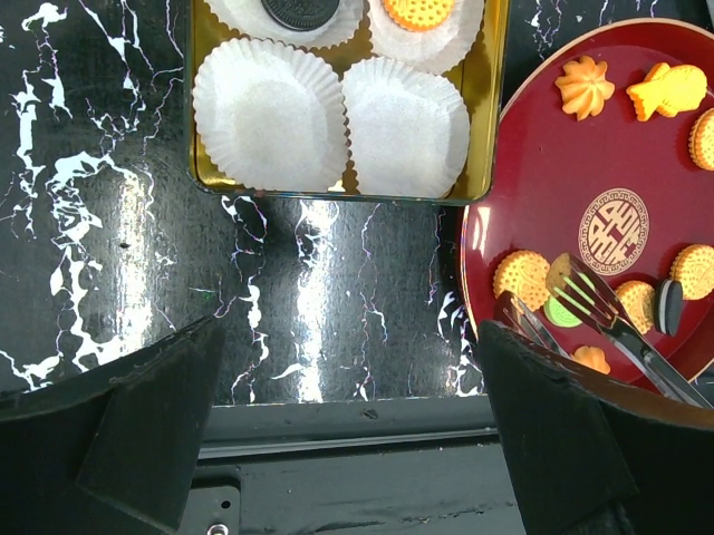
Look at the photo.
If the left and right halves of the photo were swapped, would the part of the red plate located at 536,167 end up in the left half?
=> yes
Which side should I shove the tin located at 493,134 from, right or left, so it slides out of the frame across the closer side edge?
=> left
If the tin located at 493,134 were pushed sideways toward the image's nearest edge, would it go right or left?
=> right
